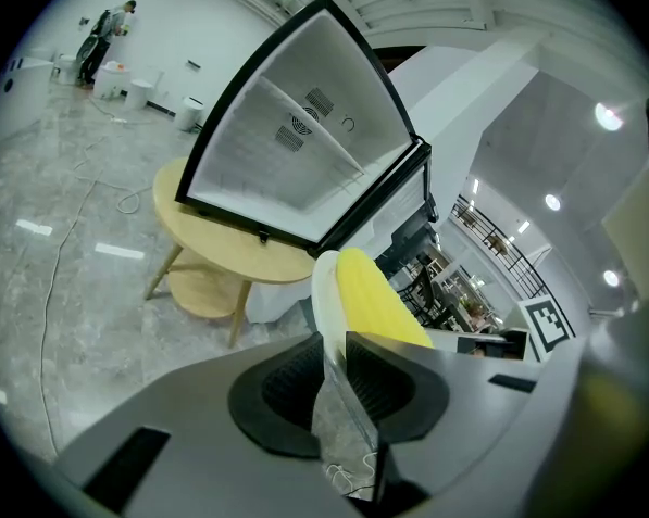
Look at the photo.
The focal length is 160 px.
The depth of point column 199, row 259 is 274 mm.
From the lens, point column 400, row 317 is about 118 mm away.
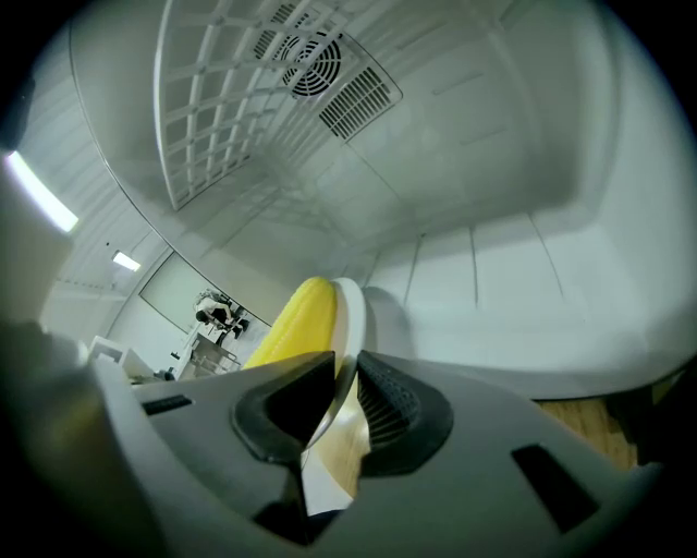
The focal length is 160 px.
The depth of point column 341, row 259 is 319 mm.
From the lens, point column 473, row 353 is about 90 mm away.
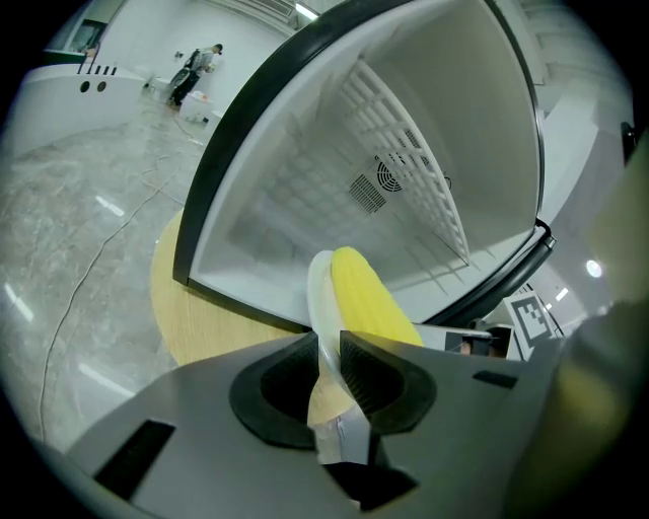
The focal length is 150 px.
The depth of the round vent grille located at column 387, row 179 is 286 mm.
From the lens, the light wooden board located at column 193, row 314 is about 156 mm away.
